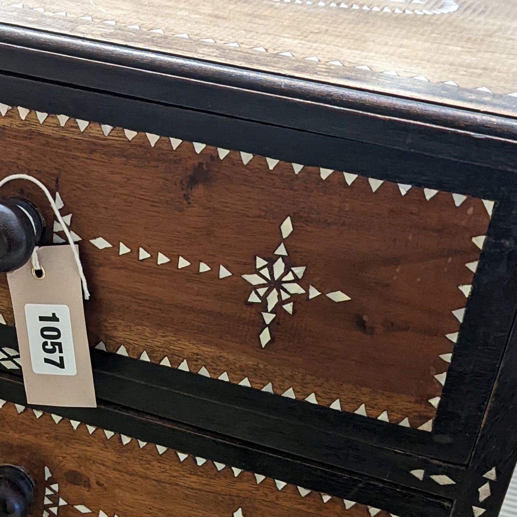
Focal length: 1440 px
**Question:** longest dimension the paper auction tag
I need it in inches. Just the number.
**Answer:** 2.8

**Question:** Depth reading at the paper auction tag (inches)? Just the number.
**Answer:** 24.5

